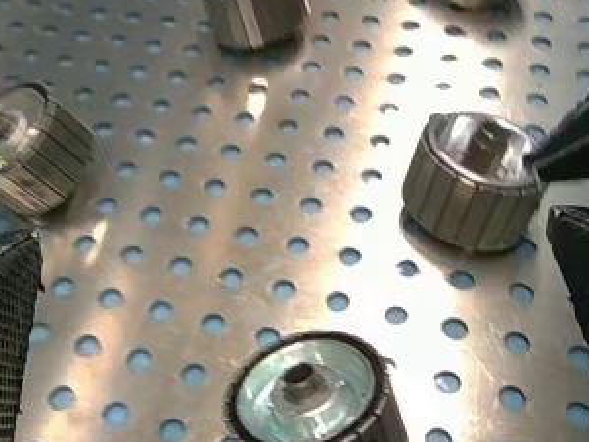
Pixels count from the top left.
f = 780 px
Need to know if pixel <429, 159> is further from the camera than the metal rollers near <317, 401>. -> Yes
Of the two, pixel <81, 206> and pixel <359, 413>, which one is farther back? -> Pixel <81, 206>
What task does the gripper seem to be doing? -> It seems to be reaching for or handling one of the cylindrical parts on the surface.
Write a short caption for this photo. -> Several ridged cylindrical metal parts sit on a perforated metal surface, with dark gripper fingers at the edges.
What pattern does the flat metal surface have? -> It has a regular pattern of small round holes.
